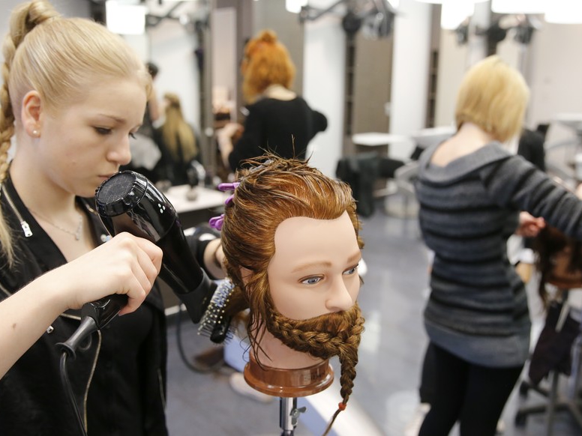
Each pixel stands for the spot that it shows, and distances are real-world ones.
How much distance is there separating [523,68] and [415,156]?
66.7 inches

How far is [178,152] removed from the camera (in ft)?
10.1

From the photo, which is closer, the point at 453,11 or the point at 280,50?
the point at 280,50

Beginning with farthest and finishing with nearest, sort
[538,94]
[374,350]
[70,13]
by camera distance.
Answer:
1. [538,94]
2. [374,350]
3. [70,13]

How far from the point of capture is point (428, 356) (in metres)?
2.06

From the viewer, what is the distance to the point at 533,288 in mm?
3986

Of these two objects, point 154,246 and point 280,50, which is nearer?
point 154,246

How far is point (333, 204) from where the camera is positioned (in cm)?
67

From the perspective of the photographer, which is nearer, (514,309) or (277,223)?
(277,223)

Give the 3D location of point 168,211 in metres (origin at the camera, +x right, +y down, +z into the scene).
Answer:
(-0.14, -0.01, 0.59)

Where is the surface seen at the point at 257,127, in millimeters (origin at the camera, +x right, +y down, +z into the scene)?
(-125, -337, 1900)

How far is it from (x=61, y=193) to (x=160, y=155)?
2141mm

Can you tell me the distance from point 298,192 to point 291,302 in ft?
0.47

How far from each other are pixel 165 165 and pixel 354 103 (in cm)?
345

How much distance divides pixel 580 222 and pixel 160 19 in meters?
2.37

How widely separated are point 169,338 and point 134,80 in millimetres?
2551

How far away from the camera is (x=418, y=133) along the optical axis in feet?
17.9

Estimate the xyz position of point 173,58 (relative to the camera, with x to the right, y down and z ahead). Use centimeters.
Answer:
(-69, -94, 299)

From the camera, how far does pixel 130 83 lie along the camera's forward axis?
0.78m

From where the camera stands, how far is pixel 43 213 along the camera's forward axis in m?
0.87

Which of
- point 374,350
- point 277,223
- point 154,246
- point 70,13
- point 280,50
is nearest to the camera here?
point 154,246

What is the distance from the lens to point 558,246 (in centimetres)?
177

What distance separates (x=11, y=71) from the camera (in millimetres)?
816
